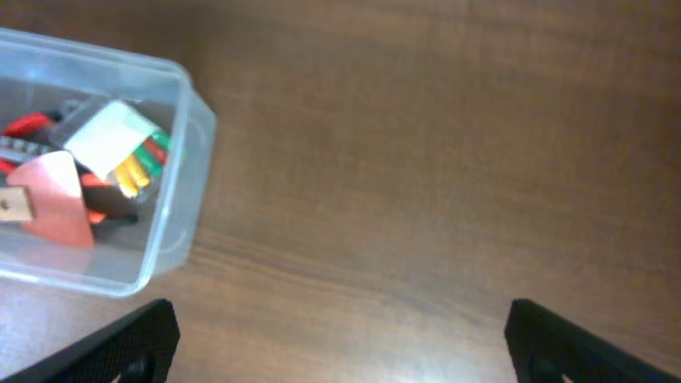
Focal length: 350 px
displacement to the container near (57,72), fingertip origin, gripper axes
=> 10.7 inches left, 1.5 inches up, 10.7 inches forward
sideways offset the orange scraper near (48,175) vs gripper
=> 10.9 inches left
How far must the jaws travel forward to reach the level of the orange scraper near (48,175)?
=> 9.0 inches
